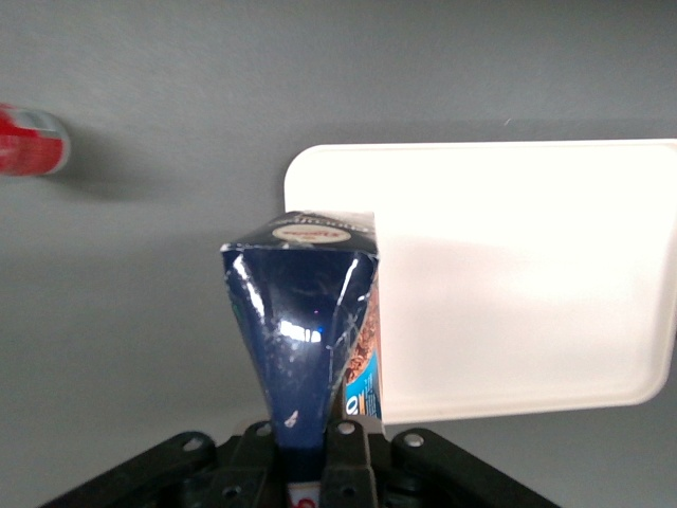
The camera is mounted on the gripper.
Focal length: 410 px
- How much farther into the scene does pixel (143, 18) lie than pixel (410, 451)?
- 16.5 centimetres
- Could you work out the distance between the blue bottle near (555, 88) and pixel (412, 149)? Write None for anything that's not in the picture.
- None
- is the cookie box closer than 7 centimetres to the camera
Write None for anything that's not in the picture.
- no
